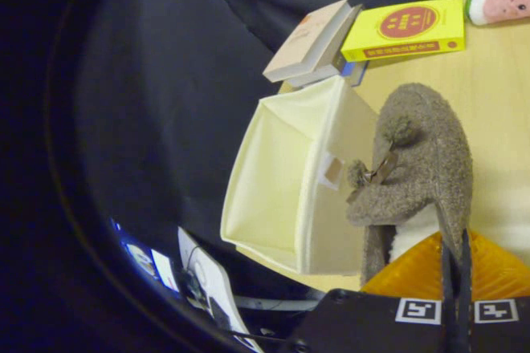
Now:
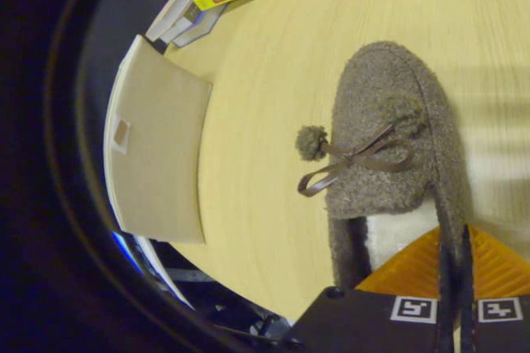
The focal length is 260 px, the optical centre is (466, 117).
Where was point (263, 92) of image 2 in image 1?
[480, 138]
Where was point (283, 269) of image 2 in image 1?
hidden
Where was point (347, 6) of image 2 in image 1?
out of view
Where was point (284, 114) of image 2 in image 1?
[512, 154]
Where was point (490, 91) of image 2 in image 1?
out of view
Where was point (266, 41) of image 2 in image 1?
[458, 98]
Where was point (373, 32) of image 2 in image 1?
out of view
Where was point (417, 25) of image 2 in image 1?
out of view
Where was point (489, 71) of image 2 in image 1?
out of view
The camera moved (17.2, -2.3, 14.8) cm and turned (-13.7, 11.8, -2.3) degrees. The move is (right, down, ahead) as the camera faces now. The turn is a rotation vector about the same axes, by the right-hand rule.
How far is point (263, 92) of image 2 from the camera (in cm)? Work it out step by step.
Match in image 1: (480, 138)
Lens distortion: too large to triangulate
Estimated depth: about 22.4 cm
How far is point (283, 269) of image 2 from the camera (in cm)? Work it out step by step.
Match in image 1: hidden, so can't triangulate
Estimated depth: about 15.8 cm
